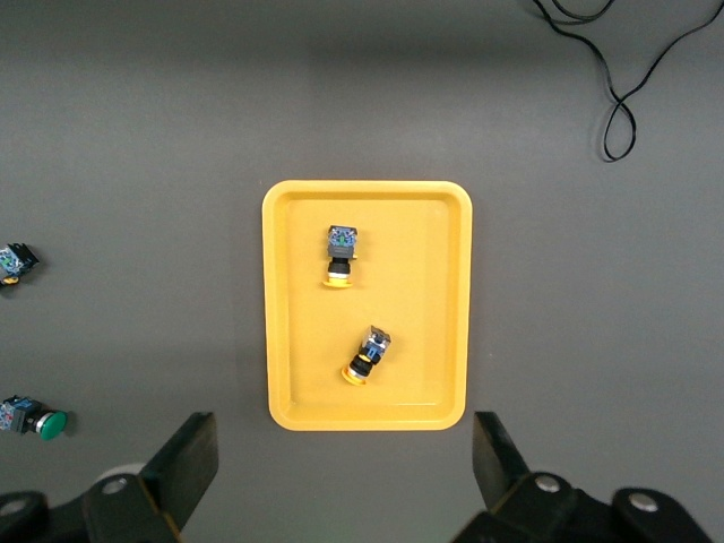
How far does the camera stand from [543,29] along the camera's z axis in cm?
55.4

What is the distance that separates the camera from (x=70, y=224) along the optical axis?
58.0 centimetres

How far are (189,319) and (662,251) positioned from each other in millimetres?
655

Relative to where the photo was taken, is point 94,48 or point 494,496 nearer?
point 494,496

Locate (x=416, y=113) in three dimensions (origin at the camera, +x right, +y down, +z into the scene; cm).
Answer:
(6.7, -20.7, 56.6)

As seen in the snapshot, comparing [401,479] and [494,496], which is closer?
[494,496]

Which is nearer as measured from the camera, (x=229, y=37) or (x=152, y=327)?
(x=229, y=37)

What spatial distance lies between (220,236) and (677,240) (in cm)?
62.0

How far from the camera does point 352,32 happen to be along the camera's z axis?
0.552m

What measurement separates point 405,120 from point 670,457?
61.7 centimetres

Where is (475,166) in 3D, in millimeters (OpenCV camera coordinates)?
(146, -140, 576)

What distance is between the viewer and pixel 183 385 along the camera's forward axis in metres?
0.612

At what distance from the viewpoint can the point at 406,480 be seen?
25.05 inches

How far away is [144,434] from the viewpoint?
62.2cm

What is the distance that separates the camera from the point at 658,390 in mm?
622

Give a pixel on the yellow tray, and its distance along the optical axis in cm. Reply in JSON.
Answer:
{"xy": [424, 294], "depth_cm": 59.7}

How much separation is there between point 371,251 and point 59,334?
0.446 metres

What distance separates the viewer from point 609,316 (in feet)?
1.988
